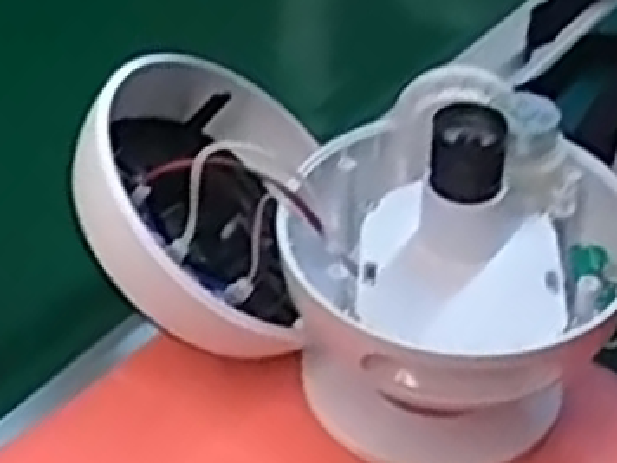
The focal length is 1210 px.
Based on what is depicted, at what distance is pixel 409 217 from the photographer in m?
0.398

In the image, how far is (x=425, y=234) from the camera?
1.275ft

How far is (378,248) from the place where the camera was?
394 millimetres

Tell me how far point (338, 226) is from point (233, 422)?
0.078m

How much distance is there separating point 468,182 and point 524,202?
37mm

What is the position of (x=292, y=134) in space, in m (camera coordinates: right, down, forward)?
(-0.006, -0.039, 0.488)

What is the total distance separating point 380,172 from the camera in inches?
17.48

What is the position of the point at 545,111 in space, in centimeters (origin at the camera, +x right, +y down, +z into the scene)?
(7.8, -3.9, 39.8)

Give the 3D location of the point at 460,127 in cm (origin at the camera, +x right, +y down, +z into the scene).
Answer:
(4.7, -3.2, 37.4)

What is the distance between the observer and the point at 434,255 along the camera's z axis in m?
0.387

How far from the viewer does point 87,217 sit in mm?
408

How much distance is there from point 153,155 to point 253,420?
11.7 centimetres

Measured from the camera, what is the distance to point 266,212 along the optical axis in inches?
16.34

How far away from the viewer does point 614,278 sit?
402mm

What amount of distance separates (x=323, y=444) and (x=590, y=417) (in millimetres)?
95

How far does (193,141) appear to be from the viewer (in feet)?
1.585

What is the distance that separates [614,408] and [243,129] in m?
0.182

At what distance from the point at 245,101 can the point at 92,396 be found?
13.1 centimetres
